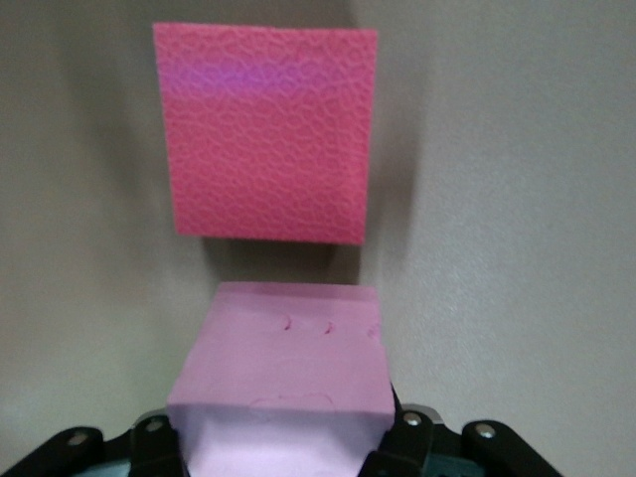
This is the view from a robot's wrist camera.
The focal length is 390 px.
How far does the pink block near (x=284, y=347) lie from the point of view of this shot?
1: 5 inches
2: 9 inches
1

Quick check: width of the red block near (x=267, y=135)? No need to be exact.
2 inches

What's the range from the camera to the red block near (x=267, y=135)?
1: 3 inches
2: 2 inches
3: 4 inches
3

